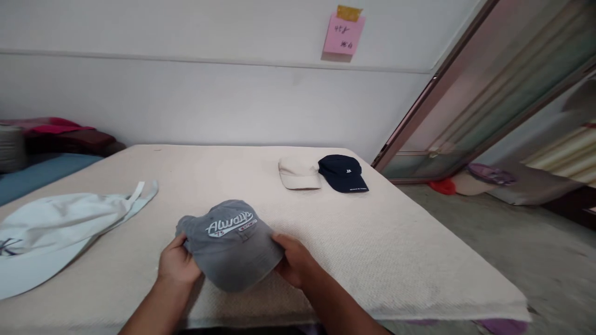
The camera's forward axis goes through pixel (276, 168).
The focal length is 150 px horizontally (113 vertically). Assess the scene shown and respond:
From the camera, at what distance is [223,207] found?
12.87 inches

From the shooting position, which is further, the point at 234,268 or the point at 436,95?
the point at 436,95

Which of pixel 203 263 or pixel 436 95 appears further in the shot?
pixel 436 95

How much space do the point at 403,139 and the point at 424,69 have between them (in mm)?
452

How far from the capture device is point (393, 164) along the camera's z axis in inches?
48.61

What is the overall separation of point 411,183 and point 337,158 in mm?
1212

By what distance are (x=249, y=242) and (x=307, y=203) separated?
269mm

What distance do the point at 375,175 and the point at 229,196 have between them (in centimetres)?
63.5

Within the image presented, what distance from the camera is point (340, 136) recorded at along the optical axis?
95.0 centimetres

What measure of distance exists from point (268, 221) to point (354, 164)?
17.40 inches

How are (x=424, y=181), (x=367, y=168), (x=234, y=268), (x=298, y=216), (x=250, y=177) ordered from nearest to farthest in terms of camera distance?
(x=234, y=268)
(x=298, y=216)
(x=250, y=177)
(x=367, y=168)
(x=424, y=181)

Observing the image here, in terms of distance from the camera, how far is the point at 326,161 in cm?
64.1

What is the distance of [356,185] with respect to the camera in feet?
1.83

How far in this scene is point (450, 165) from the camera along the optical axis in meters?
1.18

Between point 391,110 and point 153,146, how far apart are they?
133.9 centimetres

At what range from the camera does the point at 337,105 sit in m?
0.78

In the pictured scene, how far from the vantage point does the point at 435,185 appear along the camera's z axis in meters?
1.27

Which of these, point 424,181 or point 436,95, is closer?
point 436,95

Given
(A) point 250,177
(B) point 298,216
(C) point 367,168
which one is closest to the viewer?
(B) point 298,216

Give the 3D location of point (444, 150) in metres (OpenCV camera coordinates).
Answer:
(1.187, -0.172, 1.044)

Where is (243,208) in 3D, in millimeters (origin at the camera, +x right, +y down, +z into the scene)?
(-76, 125, 343)

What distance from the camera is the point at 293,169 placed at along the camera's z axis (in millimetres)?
608

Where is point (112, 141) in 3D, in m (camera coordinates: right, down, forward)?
(-0.868, -0.189, 0.778)
